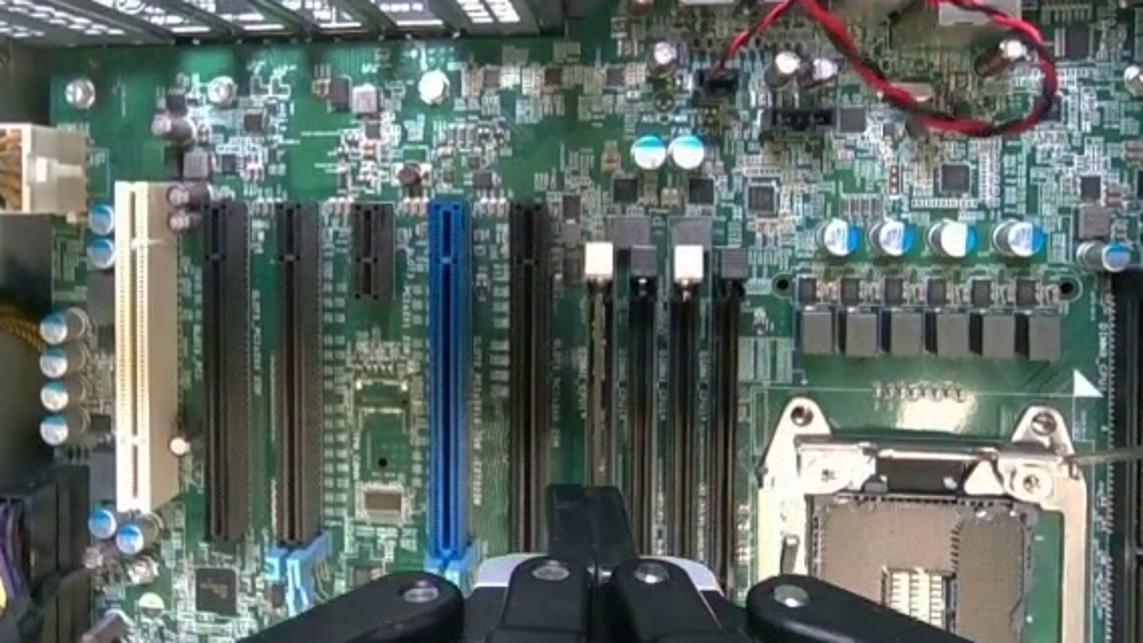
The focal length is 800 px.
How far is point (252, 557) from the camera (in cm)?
21.7
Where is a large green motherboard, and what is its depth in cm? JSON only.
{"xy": [398, 216], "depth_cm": 21.1}
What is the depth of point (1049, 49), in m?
0.189
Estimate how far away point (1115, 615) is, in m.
0.189
